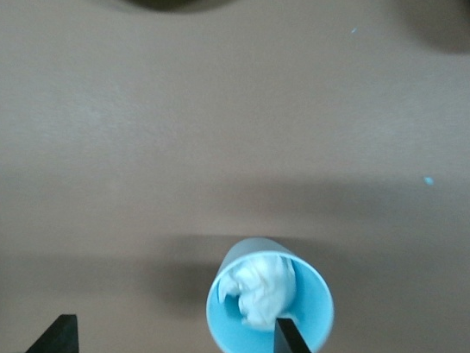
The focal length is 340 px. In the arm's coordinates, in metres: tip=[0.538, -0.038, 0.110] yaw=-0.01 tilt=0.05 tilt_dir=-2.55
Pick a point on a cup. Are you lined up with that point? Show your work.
Cup: pixel (249, 345)
Where the gripper would land: (192, 264)
Offset right in the picture ≈ 0.042 m
Offset up in the picture ≈ -0.039 m
Picture right, in the arm's axes = (cos(yaw), sin(yaw)) = (cos(-0.01), sin(-0.01)) = (1.000, -0.010)
Picture up, in the arm's axes = (-sin(yaw), cos(yaw)) = (0.010, 1.000)
Move = offset right * picture right + offset up * picture up = 0.042 * (1.000, -0.010) + (-0.039) * (0.010, 1.000) = (0.042, -0.039) m
New position = tip + move = (0.538, -0.038) + (0.042, -0.039) = (0.580, -0.077) m
Length of the move = sqrt(0.042^2 + (-0.039)^2) = 0.057 m
Lined up (within 0.02 m)? 0.057 >= 0.02, so no
